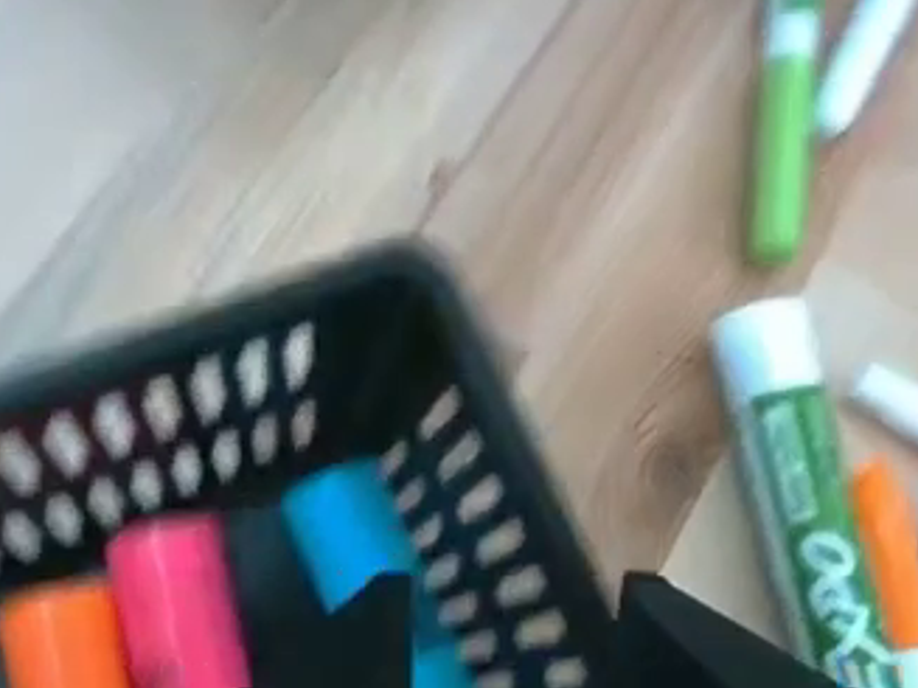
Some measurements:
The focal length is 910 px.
Tap the green marker at pixel <790, 35> on its right side, camera view. Does the green marker at pixel <790, 35> end up farther or closer, relative to the pink marker at pixel <167, 560>?
Answer:
Closer
If a cloth were dragged sideways across the view toward the left, which would be the final one it met, the orange marker at pixel <54, 630> or the green marker at pixel <790, 35>?
Answer:
The orange marker
